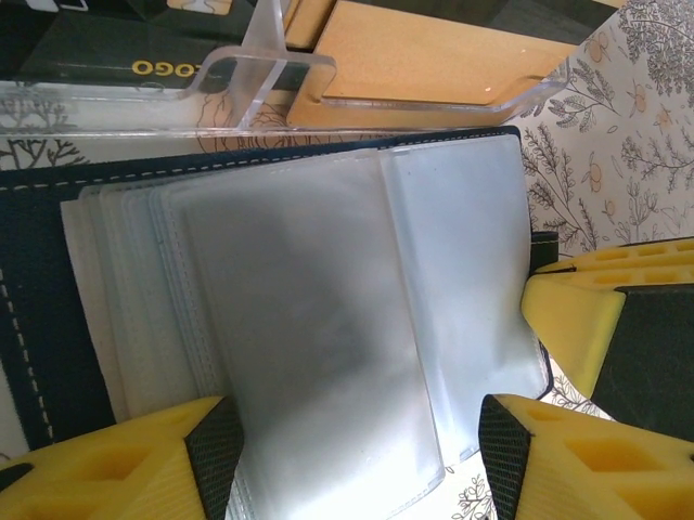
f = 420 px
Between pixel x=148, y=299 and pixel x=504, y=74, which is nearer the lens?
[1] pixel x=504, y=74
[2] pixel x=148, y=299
2
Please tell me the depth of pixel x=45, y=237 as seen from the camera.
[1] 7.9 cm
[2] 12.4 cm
1
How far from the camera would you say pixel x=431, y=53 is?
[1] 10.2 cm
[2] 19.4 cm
1
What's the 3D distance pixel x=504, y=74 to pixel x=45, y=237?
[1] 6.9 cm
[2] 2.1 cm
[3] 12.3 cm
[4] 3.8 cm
3
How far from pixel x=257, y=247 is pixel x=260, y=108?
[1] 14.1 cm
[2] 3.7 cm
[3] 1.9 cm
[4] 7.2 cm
2
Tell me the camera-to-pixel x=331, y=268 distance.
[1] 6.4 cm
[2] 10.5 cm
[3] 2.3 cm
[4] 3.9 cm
2
